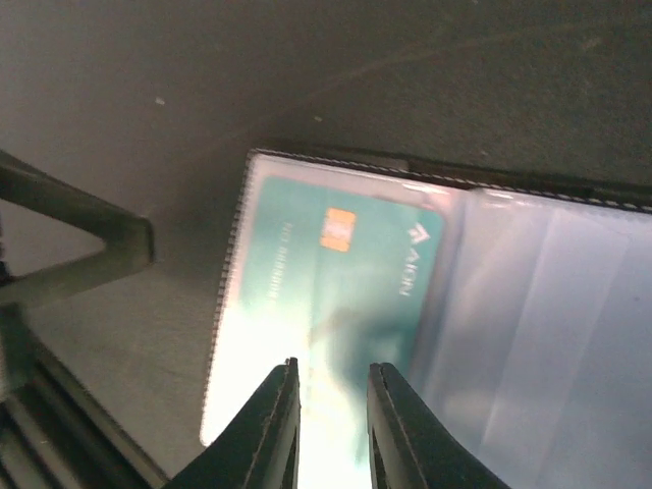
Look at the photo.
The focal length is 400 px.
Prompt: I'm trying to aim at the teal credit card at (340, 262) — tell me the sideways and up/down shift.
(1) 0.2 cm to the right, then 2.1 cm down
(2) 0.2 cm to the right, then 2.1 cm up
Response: (2) 0.2 cm to the right, then 2.1 cm up

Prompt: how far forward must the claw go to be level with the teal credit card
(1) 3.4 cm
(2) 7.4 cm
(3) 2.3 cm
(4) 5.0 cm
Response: (3) 2.3 cm

